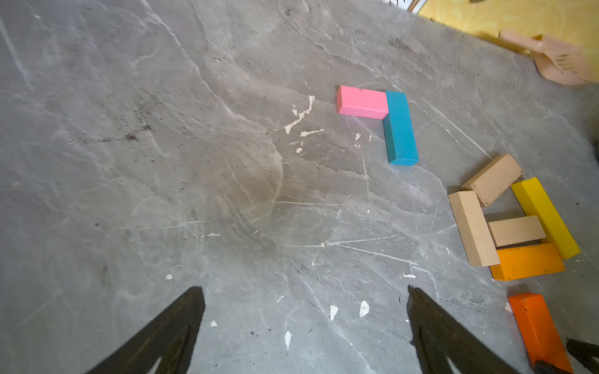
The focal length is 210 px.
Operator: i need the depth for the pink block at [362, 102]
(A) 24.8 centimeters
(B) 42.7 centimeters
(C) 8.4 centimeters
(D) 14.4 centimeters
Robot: A
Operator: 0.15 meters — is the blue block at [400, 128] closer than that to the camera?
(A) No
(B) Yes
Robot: A
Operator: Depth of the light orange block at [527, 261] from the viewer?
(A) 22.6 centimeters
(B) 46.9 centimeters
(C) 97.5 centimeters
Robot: A
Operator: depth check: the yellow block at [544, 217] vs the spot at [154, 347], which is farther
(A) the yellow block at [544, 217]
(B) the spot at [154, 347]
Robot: A
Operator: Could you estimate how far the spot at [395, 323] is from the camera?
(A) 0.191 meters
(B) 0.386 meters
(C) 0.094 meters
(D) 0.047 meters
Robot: A
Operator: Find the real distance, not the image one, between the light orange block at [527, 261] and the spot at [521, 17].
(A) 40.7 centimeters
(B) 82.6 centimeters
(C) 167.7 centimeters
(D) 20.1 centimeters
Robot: A
